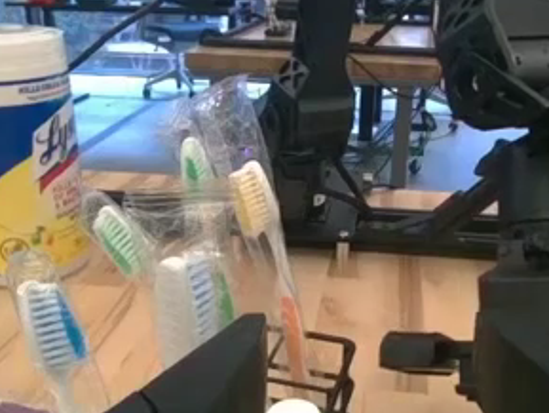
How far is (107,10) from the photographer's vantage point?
13.528 feet

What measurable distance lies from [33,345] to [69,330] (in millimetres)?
12

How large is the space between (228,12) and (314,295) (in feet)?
11.598

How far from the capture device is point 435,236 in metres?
0.606

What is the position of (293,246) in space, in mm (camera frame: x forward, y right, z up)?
(631, 21, -41)

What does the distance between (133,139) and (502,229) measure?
350.8cm

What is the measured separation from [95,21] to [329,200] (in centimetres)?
420.8

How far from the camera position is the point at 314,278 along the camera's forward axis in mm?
571

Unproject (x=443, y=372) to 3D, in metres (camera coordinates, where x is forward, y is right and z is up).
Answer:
(0.346, 0.098, -0.095)

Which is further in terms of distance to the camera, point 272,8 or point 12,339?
point 272,8

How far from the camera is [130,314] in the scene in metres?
0.514

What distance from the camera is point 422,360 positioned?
1.085 ft

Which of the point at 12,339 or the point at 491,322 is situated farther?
the point at 12,339

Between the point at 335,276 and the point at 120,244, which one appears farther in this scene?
the point at 335,276

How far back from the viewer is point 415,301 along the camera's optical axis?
0.527m

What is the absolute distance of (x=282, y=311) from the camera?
0.291m

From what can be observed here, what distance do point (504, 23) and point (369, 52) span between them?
163.9 centimetres

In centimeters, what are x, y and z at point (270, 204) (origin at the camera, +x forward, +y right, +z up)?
(27.0, -0.1, 0.1)

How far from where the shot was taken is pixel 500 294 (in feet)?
0.913

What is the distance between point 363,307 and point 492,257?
16.4cm

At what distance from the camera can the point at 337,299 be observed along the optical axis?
1.748 feet

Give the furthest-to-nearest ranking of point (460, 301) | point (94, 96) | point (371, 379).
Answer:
1. point (94, 96)
2. point (460, 301)
3. point (371, 379)

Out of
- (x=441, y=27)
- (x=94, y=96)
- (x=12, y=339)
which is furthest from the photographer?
(x=94, y=96)
